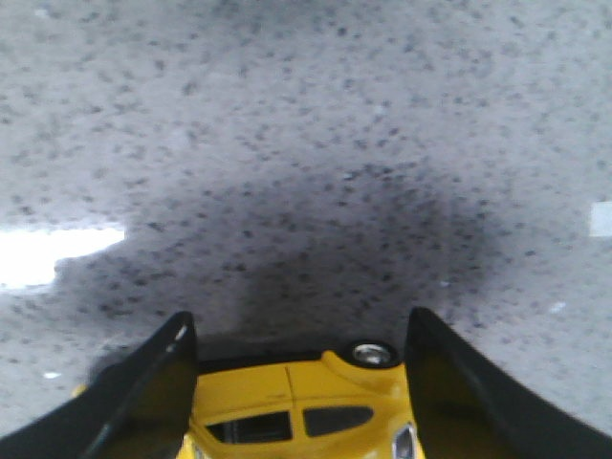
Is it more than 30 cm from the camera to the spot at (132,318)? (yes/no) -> No.
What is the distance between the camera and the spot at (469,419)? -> Around 7.8 cm.
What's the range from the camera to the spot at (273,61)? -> Around 12.9 cm.
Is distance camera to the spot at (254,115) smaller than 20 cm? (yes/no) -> Yes.
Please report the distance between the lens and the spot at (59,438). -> Around 6.5 cm.
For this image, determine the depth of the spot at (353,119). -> Around 13.6 cm.
